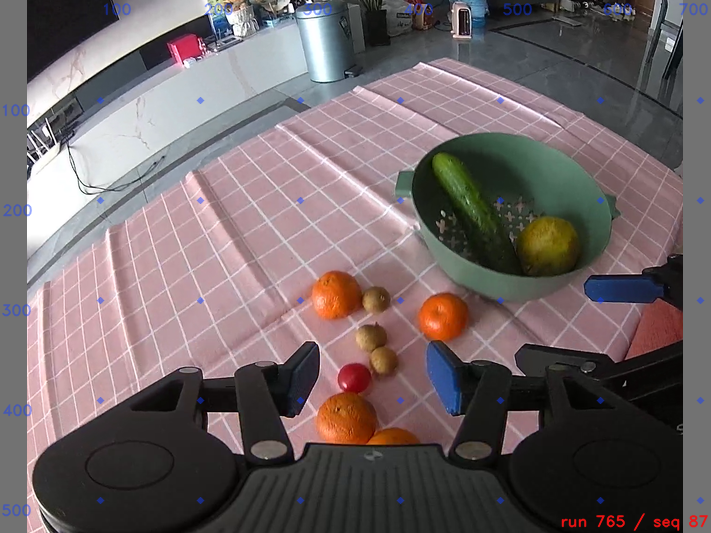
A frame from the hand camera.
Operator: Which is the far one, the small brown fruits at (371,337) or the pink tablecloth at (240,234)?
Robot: The pink tablecloth
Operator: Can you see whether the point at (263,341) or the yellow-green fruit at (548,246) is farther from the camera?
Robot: The point at (263,341)
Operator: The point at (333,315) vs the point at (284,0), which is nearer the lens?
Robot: The point at (333,315)
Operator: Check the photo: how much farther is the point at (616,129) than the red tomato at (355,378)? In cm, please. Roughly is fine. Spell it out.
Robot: Eighty-six centimetres
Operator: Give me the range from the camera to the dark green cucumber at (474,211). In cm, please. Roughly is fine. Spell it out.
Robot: Thirty-one centimetres
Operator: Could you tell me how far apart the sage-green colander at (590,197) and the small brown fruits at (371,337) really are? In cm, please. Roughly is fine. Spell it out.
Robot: Twenty-six centimetres
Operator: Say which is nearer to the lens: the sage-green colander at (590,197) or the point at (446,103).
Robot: The sage-green colander at (590,197)
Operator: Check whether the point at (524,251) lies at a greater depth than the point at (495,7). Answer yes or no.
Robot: No
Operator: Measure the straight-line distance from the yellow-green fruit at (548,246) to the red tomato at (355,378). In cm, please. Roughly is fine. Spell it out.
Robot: Twenty-one centimetres
